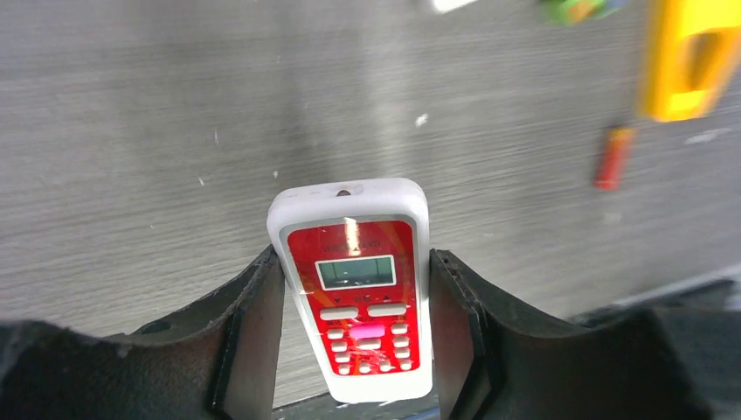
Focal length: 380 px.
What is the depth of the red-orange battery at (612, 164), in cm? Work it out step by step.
True span ≈ 4.3 cm
Opposite edges: (605, 189), (623, 127)
Apparent span = √((623 − 605)² + (189 − 127)²) = 65 px
Depth = focal length × true span / apparent span = 380 × 4.3 / 65 = 25.1 cm
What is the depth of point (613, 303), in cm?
33.8
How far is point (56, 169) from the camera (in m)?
0.16
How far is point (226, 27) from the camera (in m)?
0.16
